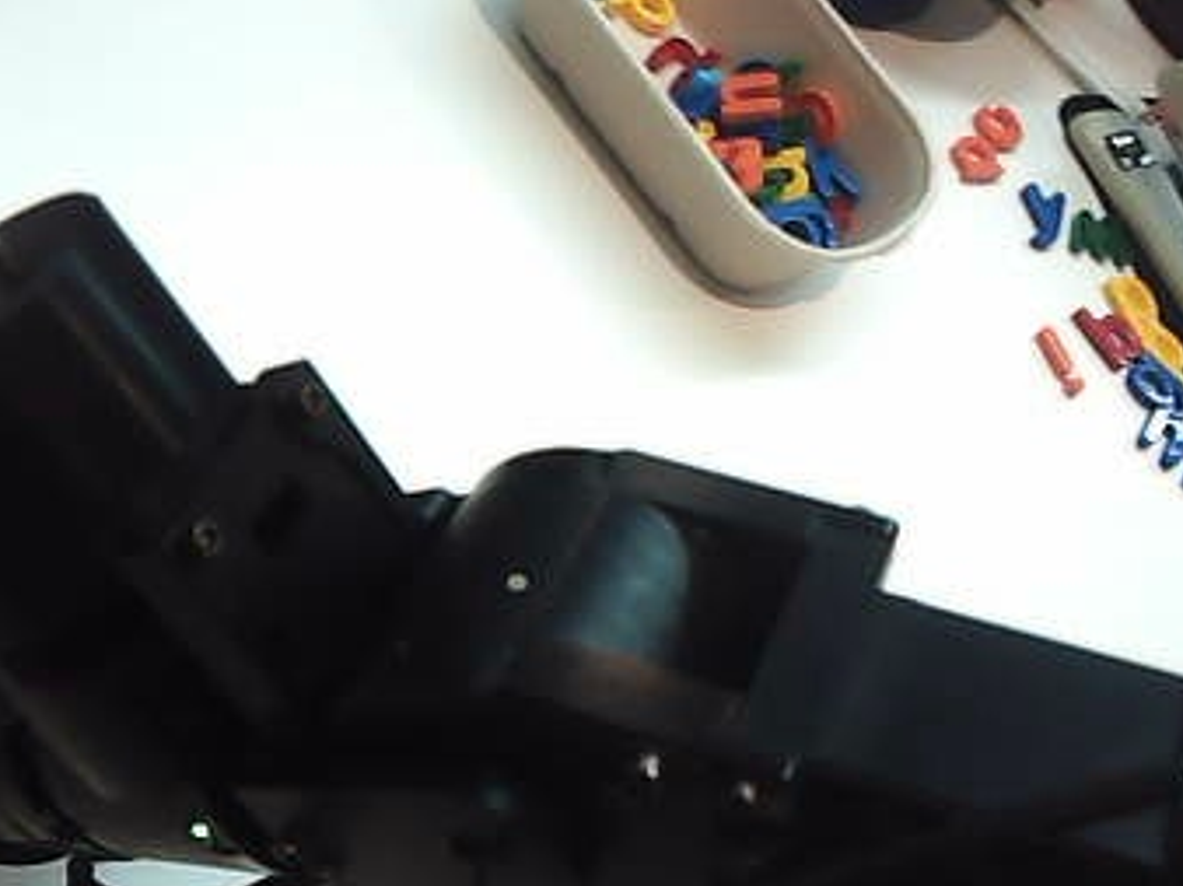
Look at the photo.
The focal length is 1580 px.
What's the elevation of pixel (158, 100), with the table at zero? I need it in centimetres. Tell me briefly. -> It's 0.0 centimeters up.
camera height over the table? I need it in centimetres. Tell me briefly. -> The camera is at 42.2 centimeters.
